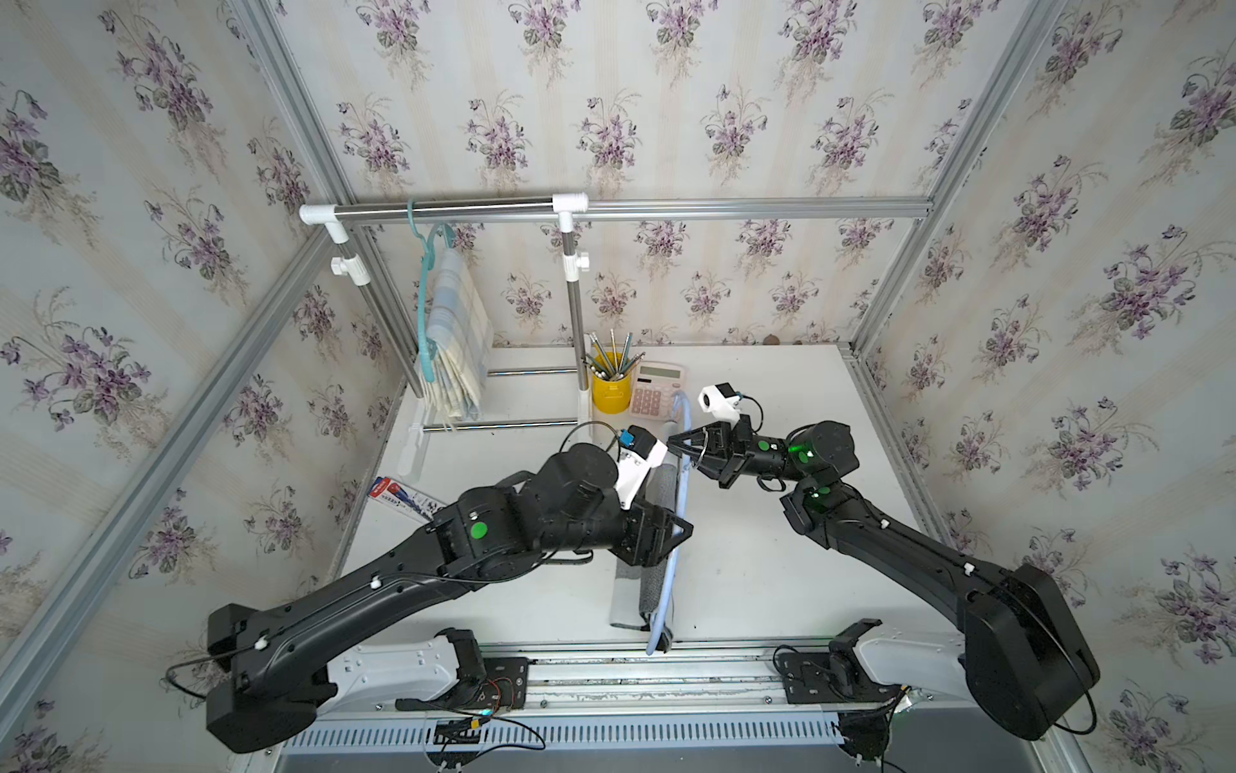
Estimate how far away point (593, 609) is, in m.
0.806
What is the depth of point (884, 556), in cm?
53.1
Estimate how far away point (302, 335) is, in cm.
85.7
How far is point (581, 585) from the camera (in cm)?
84.3
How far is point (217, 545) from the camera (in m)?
0.670
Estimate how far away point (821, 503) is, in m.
0.616
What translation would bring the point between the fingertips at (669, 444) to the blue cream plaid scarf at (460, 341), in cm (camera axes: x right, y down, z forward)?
-35.5, -16.2, 21.0
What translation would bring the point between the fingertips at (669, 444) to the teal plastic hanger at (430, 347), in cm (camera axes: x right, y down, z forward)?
-37.9, -14.4, 13.6
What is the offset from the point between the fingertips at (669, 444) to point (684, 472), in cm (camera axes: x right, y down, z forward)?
1.8, 3.4, -2.3
